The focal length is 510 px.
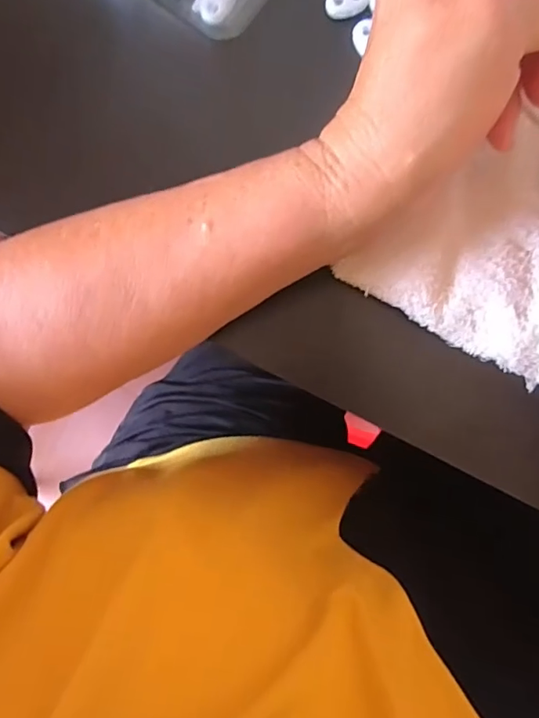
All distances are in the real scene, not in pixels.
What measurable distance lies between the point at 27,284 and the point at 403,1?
178 millimetres

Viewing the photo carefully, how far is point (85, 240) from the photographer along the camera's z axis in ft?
0.690

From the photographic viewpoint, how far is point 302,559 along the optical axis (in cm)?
23.7

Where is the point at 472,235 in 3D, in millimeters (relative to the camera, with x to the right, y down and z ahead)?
(100, -62, 247)

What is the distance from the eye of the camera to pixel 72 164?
32.0 centimetres

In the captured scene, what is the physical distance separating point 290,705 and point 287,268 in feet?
0.526

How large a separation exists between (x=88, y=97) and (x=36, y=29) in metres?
0.047

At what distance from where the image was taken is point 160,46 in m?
0.289

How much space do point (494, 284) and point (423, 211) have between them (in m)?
0.049

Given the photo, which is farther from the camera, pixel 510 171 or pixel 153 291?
pixel 510 171

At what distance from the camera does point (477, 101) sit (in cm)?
16.9

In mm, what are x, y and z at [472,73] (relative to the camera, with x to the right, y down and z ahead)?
(67, -94, 162)

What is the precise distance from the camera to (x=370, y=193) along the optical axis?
185 millimetres

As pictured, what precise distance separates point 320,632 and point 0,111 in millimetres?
335

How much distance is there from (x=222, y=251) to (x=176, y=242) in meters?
0.019

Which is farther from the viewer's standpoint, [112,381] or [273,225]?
[112,381]

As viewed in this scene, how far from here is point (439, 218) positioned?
24.6 cm

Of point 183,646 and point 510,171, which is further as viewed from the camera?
point 510,171

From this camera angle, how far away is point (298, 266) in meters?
0.217

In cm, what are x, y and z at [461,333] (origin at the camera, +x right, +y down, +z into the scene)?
(9.5, -1.4, 25.1)

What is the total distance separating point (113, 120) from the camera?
31.1 centimetres

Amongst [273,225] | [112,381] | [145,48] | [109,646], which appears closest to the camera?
[109,646]

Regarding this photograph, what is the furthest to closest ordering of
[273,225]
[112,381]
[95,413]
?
[95,413], [112,381], [273,225]
